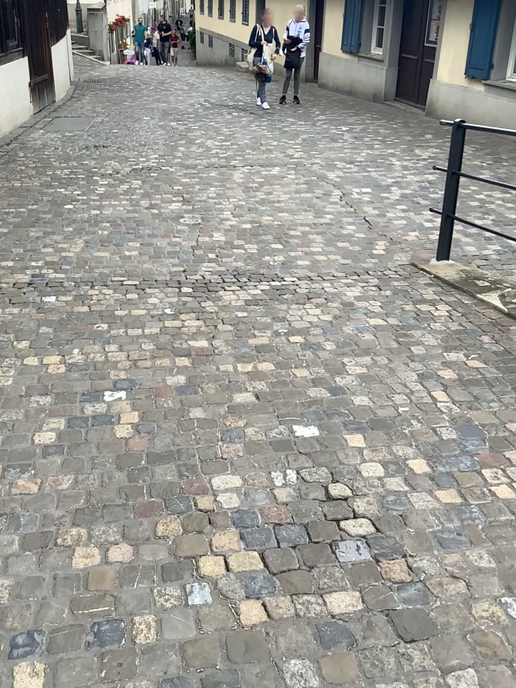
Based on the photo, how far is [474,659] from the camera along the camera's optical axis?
176cm

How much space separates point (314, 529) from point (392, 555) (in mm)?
256

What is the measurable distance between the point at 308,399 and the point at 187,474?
76 centimetres

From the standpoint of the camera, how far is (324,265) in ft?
16.0

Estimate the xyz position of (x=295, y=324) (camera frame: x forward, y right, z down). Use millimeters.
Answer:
(3829, 205, -109)

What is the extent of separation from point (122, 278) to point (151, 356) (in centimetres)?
121

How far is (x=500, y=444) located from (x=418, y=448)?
0.32 meters

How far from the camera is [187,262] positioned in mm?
4816

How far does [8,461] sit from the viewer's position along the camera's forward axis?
8.30 ft

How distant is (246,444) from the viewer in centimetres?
269

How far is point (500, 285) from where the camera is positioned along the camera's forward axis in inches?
180

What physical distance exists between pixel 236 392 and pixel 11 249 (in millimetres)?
2627

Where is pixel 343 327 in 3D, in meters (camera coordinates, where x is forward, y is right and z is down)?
(3.80, 0.47, -0.09)

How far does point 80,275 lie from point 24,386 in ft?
5.09

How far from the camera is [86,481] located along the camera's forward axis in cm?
243

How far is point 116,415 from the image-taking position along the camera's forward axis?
286 cm

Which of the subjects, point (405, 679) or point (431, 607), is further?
point (431, 607)

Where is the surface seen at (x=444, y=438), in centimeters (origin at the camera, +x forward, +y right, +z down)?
(275, 73, 37)

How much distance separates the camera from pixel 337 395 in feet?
10.1
